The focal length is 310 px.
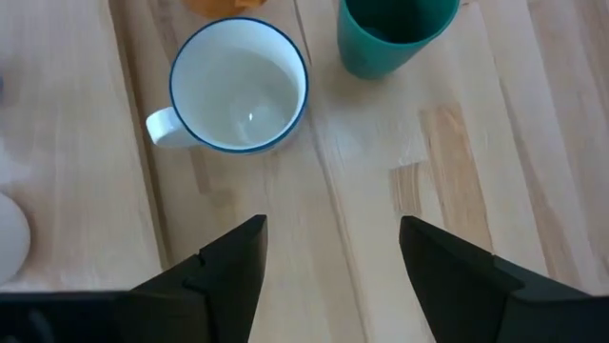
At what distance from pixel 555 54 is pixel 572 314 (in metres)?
0.355

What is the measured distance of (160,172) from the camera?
29.0cm

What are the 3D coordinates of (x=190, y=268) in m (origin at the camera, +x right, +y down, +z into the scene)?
(-0.025, 0.020, 0.067)

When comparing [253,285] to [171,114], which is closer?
[253,285]

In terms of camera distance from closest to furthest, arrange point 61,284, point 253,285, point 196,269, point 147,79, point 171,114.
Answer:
point 196,269, point 253,285, point 171,114, point 61,284, point 147,79

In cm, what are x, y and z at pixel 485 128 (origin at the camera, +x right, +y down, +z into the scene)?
(17.3, -4.5, 29.7)

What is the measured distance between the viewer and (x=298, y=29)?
296mm

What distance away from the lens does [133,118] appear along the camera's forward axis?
249 millimetres

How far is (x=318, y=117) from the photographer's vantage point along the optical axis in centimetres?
29.4

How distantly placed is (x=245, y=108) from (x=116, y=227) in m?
0.147

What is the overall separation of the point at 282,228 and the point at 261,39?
0.167 m

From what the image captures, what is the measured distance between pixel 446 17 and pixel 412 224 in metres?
0.165

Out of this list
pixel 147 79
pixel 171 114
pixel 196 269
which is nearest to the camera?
pixel 196 269

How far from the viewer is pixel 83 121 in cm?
24.4

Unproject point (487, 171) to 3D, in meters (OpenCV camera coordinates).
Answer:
(0.174, -0.003, 0.296)

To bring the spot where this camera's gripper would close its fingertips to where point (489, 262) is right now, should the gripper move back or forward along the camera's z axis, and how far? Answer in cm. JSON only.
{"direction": "back", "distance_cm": 4.0}

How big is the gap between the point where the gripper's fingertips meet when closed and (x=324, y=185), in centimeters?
18.4

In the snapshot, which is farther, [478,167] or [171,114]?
[478,167]

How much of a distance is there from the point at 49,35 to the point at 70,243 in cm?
16.7

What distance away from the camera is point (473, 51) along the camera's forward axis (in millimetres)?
298

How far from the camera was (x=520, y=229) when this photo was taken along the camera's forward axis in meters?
0.295

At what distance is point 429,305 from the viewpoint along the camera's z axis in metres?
0.086

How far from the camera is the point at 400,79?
11.68 inches

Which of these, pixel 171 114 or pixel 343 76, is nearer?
pixel 171 114

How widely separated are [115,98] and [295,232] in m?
0.190

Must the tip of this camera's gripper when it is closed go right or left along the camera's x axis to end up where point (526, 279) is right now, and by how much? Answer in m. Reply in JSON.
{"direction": "right", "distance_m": 0.035}

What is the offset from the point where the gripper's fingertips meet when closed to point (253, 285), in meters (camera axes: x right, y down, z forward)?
(-0.025, 0.012, -0.022)
